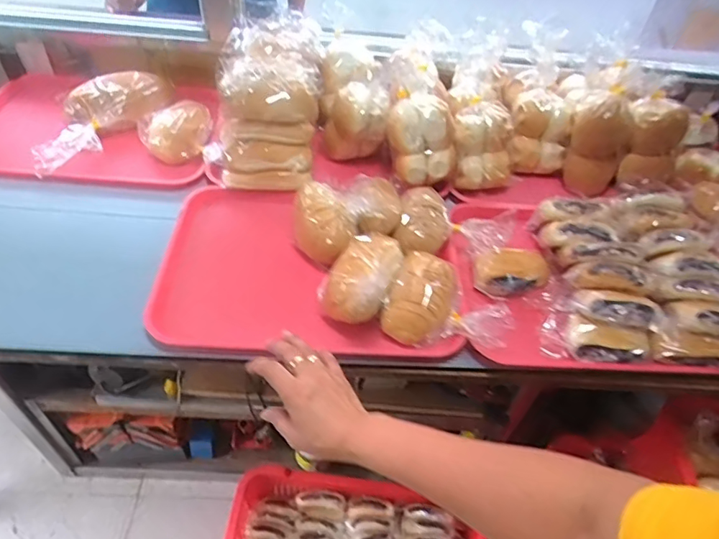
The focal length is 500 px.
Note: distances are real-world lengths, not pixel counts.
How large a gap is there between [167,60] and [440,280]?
717mm

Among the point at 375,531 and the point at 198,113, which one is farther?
the point at 375,531

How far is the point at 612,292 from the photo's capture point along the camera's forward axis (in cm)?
66.1

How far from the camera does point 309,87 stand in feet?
2.526

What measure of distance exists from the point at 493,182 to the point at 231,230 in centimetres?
44.6

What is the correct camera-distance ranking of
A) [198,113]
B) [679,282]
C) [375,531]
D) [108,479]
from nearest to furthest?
[679,282] < [198,113] < [375,531] < [108,479]

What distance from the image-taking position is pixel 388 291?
641 mm

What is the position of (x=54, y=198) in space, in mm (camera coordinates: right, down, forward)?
(-460, -107, 753)

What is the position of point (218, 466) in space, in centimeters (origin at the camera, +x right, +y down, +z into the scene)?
(-34.2, 48.0, 121.4)

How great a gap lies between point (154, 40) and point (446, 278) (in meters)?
0.782

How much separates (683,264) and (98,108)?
955 millimetres

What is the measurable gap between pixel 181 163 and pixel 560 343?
64.9cm

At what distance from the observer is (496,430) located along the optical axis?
997 millimetres

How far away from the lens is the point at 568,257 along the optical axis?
0.706 m

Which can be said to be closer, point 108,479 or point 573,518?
point 573,518

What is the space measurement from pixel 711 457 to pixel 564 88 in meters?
0.679

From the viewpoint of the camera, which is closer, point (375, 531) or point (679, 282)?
point (679, 282)

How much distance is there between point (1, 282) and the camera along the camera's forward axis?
2.171 feet

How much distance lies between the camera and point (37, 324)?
2.072 ft

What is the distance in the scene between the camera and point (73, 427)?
1038 mm

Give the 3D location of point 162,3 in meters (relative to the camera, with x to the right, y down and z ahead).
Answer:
(-0.562, -0.760, 1.428)

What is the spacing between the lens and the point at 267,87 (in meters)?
0.739

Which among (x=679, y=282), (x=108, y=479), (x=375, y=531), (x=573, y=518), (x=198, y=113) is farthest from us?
(x=108, y=479)
